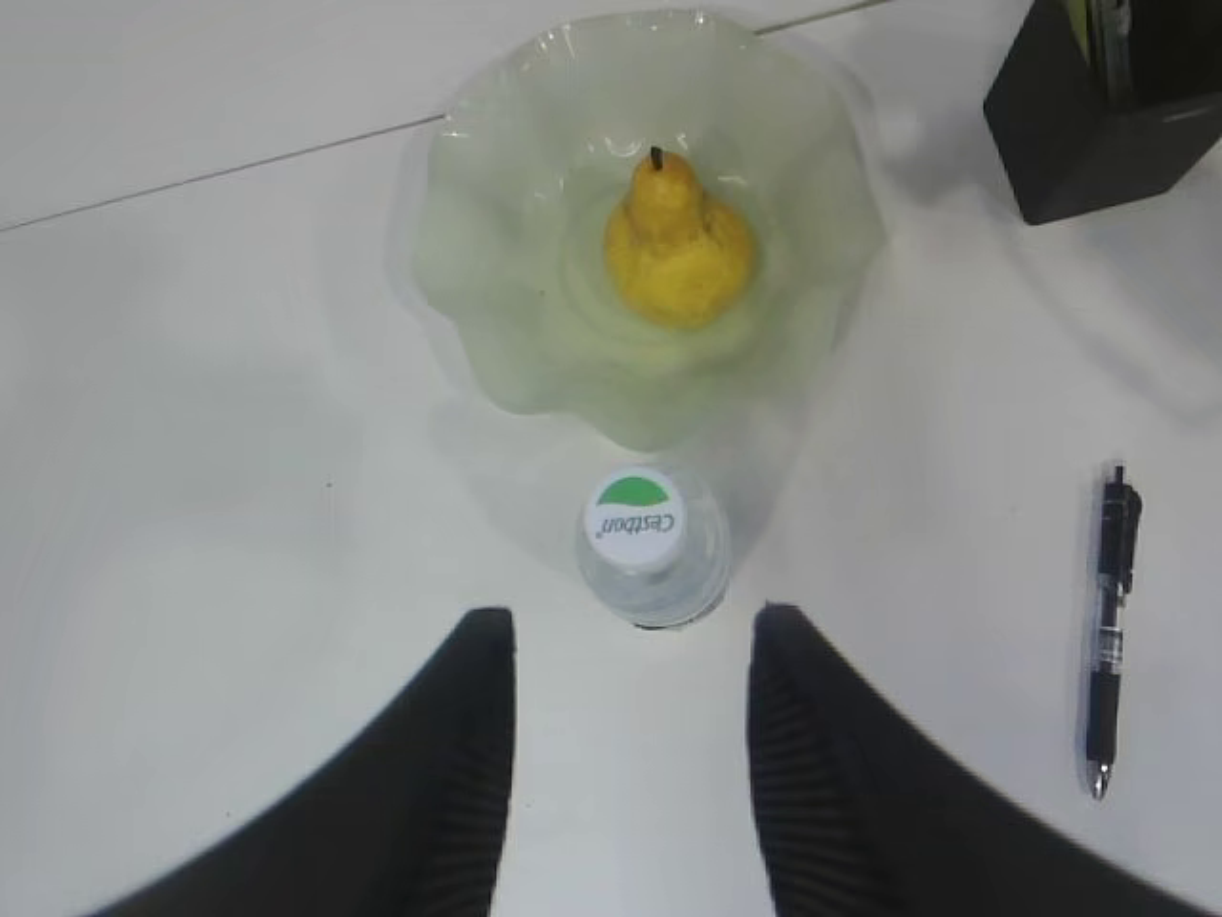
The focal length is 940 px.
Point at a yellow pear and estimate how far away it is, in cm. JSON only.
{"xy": [676, 247], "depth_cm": 42.1}
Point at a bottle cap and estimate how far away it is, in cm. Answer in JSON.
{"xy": [634, 520], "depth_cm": 28.3}
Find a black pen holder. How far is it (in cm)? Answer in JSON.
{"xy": [1079, 153], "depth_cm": 41.0}
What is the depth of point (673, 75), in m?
0.47
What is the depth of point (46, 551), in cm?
49.2
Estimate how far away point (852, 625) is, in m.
0.44
